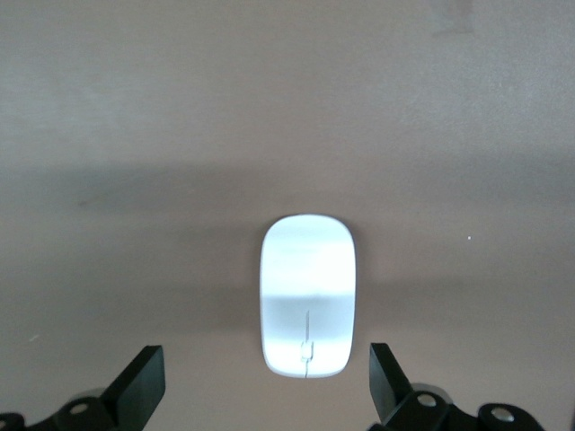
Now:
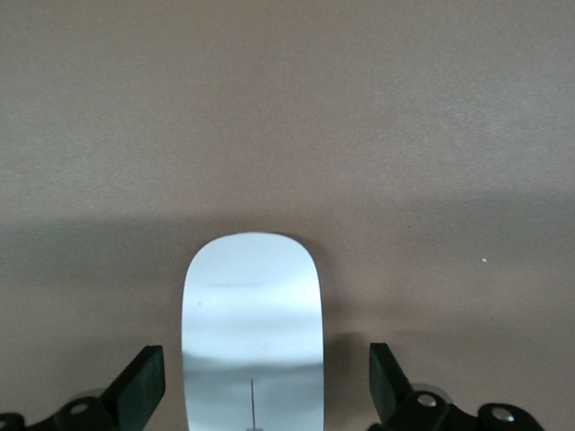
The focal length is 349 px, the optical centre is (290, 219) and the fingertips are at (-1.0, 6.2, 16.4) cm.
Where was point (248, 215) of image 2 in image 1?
[306, 199]
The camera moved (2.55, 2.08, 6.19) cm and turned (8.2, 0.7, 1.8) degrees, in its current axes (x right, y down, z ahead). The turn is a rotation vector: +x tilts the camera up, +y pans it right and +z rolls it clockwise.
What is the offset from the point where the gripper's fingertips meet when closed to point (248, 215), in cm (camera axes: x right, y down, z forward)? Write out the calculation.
In image 1: (306, 199)
Lens distortion: small
Corrected for the turn = (306, 199) rotated by (-8.2, -0.7, -1.8) degrees = (302, 249)
Disparity in x = 302 - 248 = 54 px
Pixels from centre = 302 - 290 = 12 px
Depth = (focal length · move right - pixels from centre · move ahead) / disparity = (349 · 2.55 - 12 · 6.19) / 54 = (889.95 - 74.28) / 54 = 815.67 / 54 = 15.1 cm
Right of the camera = (x - centre x) · depth / focal length = (248 - 290) · 15.1 / 349 = -1.8 cm
Down from the camera = (y - centre y) · depth / focal length = (215 - 219) · 15.1 / 349 = -0.2 cm
From the fingertips = (right, down, depth) - fingertips = (-1.8, -0.2, 15.1) - (-1.0, 6.2, 16.4) = (-0.8, -6.4, -1.3) cm
If I closed now, would that point be between the fingertips? no
